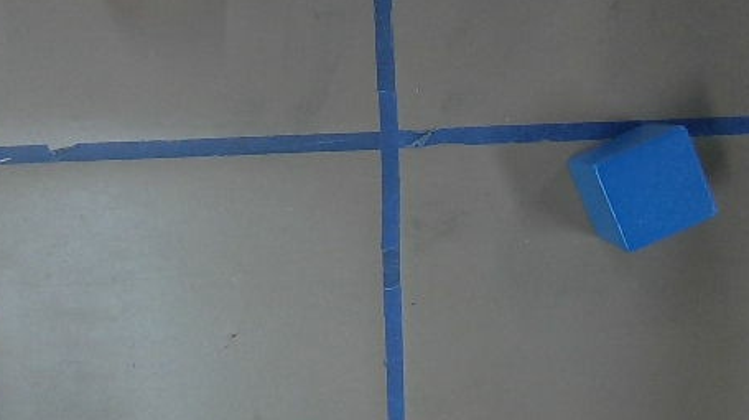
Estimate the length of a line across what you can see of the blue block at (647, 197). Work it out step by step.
Actual size ≈ 5.8 cm
Edges: (622, 135), (664, 237)
Apparent size = √((664 - 622)² + (237 - 135)²) = 110 px
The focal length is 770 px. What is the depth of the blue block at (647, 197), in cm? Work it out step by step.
Depth = focal length · actual size / apparent size = 770 · 5.8 / 110 = 40.6 cm
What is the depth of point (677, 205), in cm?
37.9
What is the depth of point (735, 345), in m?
0.445
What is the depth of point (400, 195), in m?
0.431
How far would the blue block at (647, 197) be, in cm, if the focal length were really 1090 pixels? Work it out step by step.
Depth = focal length · actual size / apparent size = 1090 · 5.8 / 110 = 57.5 cm
